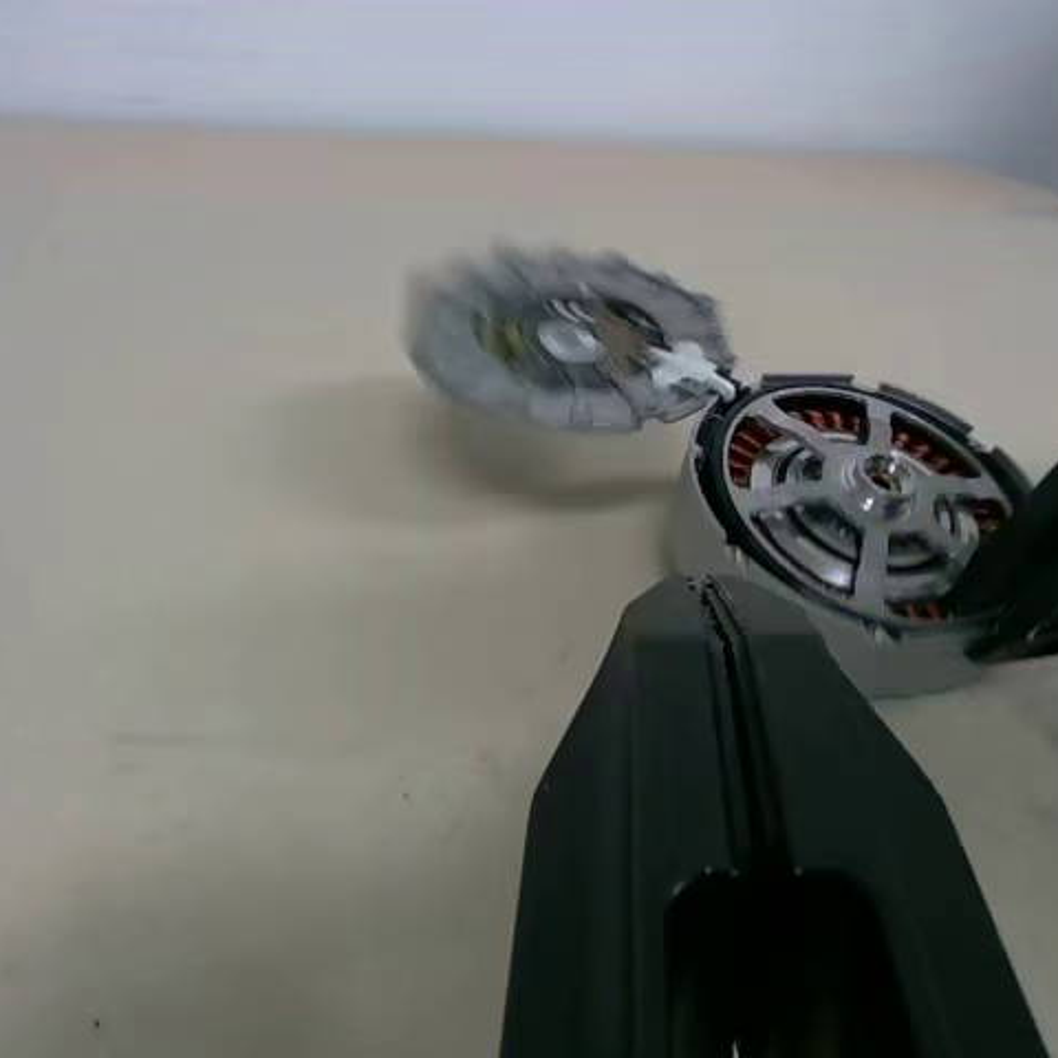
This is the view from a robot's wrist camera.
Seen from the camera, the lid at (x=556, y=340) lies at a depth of 0.232 meters.
